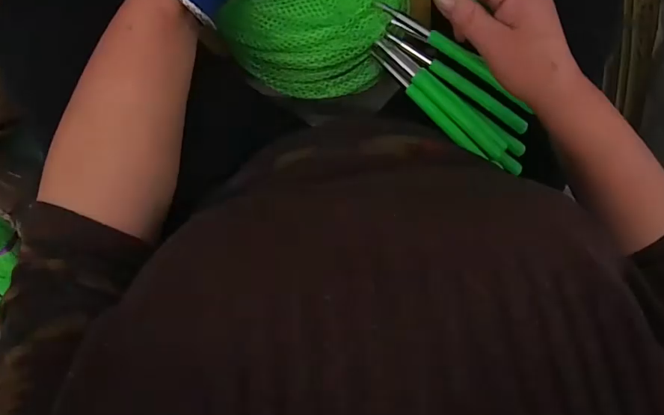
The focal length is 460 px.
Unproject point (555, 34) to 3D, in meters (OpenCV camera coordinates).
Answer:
(0.151, -0.109, 0.262)

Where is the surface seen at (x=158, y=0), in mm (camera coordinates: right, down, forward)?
(-110, -132, 256)

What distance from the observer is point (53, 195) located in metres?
0.259

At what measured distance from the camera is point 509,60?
266 mm

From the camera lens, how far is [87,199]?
255mm

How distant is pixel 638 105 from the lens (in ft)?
1.996

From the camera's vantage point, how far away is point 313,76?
1.367 ft

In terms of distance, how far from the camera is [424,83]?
1.271 feet

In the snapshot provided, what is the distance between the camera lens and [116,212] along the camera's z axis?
10.19 inches

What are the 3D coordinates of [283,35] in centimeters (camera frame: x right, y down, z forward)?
(-3.9, -14.4, 36.6)

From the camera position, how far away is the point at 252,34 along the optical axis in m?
0.367

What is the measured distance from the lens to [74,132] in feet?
0.856
